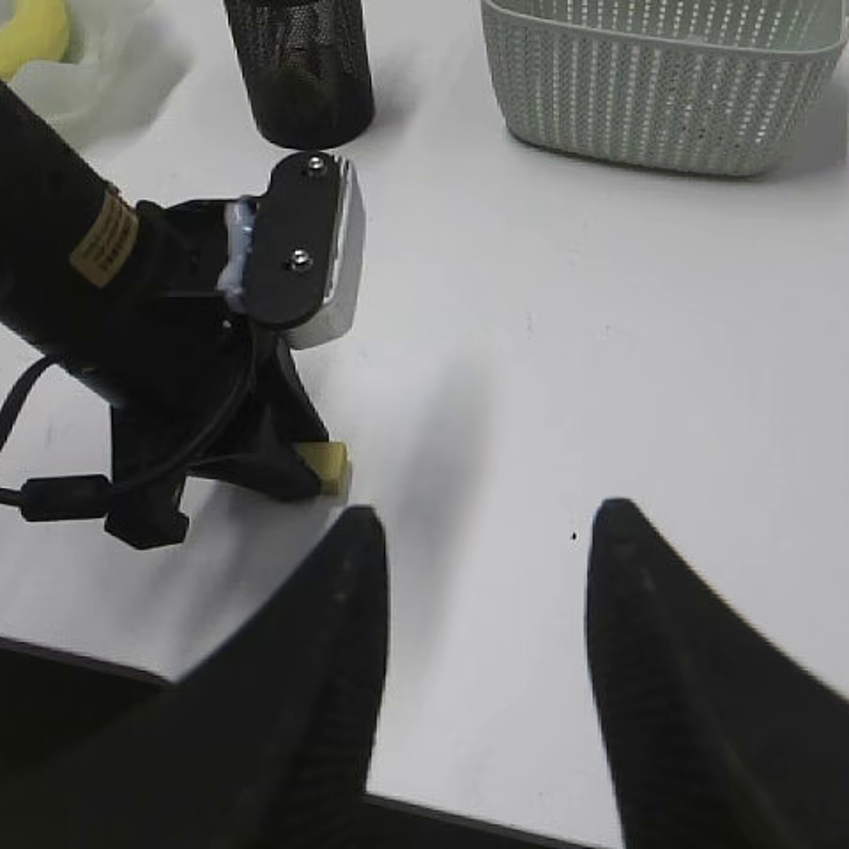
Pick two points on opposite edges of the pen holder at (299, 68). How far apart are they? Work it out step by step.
Physical span ≈ 7.2 cm
Edges: (243, 79), (368, 63)
Span in the image = √((368 - 243)² + (79 - 63)²) = 126 px
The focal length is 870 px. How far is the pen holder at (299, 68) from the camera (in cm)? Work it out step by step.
Distance = focal length · physical span / span in the image = 870 · 7.2 / 126 = 49.7 cm
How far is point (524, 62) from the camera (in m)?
0.477
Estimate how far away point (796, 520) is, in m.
0.372
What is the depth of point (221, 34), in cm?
60.2
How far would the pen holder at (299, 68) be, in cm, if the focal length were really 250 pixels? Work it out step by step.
Distance = focal length · physical span / span in the image = 250 · 7.2 / 126 = 14.3 cm
